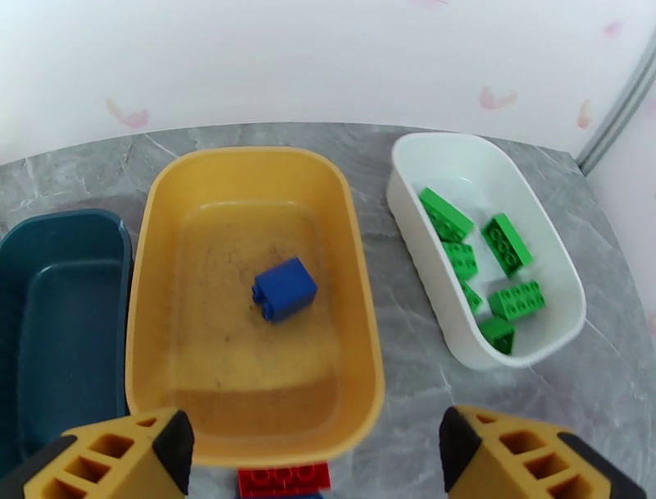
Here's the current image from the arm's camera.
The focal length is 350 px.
[request] If someone claimed the yellow tray located at (283,394) is smaller than the blue brick located at (285,288), would they be in error?
[reply] yes
[request] If a camera held a short fixed distance away must tile images to capture a whole object, which of the blue brick located at (285,288) or the yellow tray located at (283,394) would need more tiles?
[reply] the yellow tray
